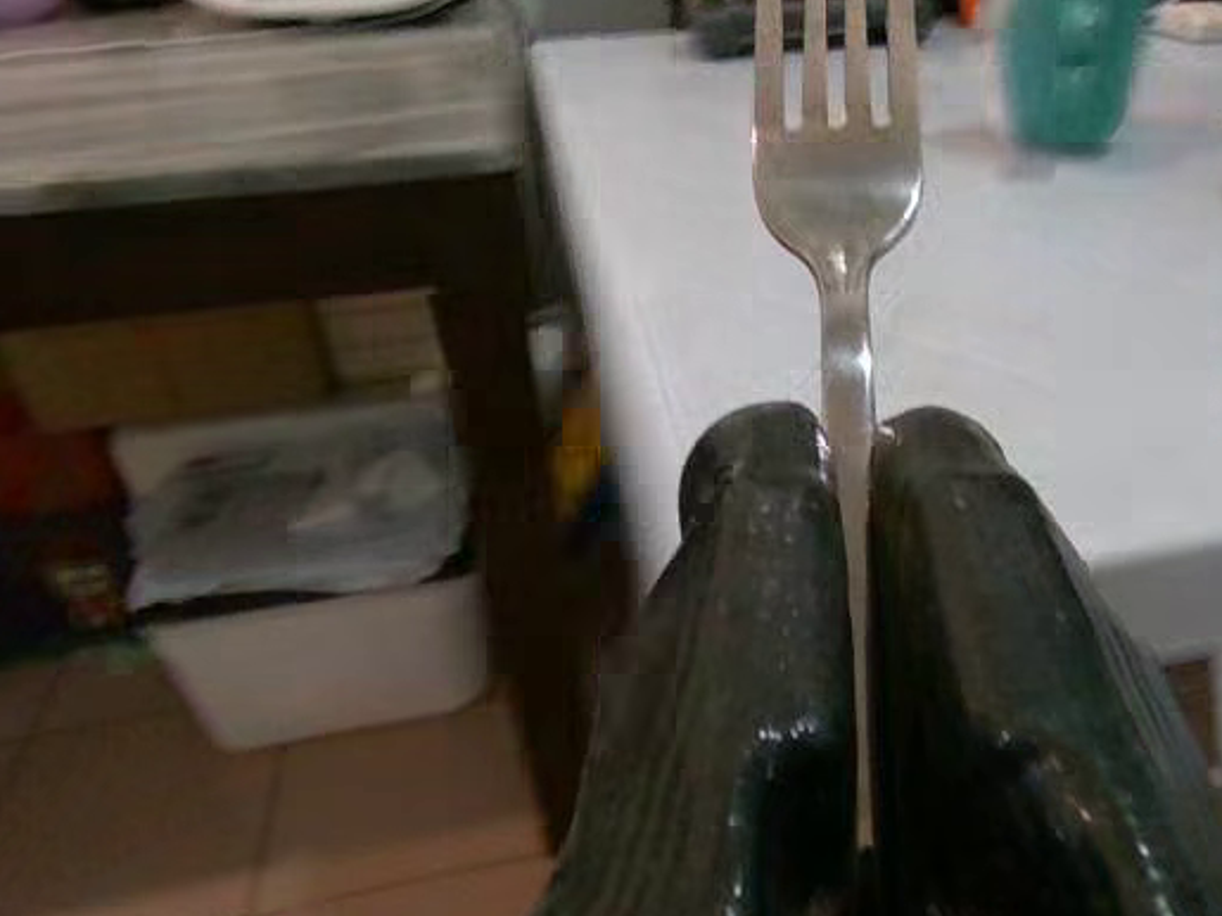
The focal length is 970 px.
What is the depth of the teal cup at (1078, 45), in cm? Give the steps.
Actual size: about 6.8 cm
Opposite edges: (1002, 26), (1138, 61)
Size in the image = sqrt((1138 - 1002)^2 + (61 - 26)^2) = 140 px
Distance = focal length * actual size / size in the image = 970 * 6.8 / 140 = 47.1 cm
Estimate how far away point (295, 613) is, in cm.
92.0
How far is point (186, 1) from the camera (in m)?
0.976
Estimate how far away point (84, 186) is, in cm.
50.0
